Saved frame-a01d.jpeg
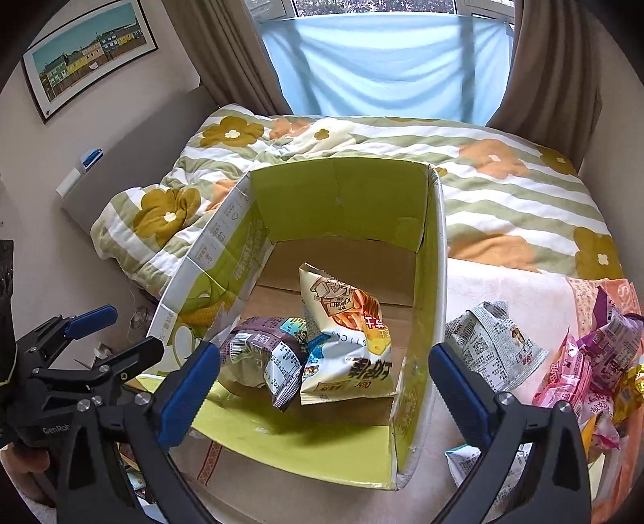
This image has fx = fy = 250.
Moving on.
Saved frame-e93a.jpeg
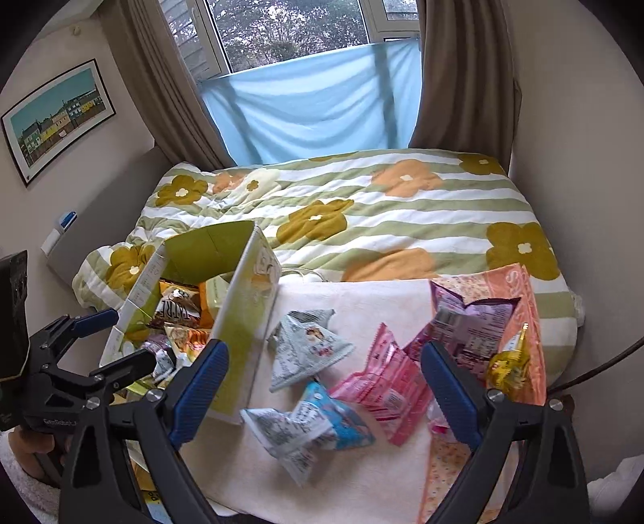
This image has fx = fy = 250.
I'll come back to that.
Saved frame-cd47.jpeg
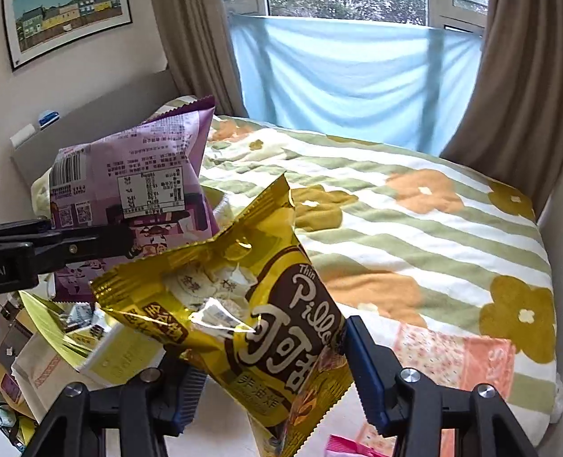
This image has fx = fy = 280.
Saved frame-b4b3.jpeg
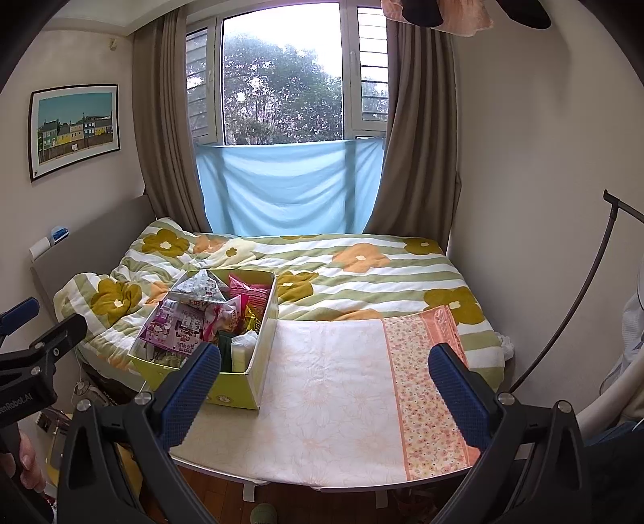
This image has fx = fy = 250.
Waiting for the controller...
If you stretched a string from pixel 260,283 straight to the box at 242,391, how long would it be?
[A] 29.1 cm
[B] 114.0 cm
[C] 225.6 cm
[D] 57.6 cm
[A]

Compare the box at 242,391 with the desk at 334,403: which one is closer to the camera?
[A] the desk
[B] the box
[B]

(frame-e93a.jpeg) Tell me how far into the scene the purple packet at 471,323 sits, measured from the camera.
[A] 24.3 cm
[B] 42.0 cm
[A]

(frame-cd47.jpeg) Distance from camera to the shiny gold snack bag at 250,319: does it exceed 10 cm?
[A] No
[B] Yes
[A]

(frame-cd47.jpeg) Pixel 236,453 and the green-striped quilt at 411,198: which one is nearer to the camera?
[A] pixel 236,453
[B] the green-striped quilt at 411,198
[A]

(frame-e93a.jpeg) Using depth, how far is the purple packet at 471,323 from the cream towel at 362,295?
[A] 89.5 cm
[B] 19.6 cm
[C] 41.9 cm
[B]

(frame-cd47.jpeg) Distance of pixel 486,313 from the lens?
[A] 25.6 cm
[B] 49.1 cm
[B]

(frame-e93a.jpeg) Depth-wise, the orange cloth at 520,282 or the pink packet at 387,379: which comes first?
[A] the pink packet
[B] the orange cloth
[A]

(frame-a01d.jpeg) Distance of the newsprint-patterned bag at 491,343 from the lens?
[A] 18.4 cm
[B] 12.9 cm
[A]

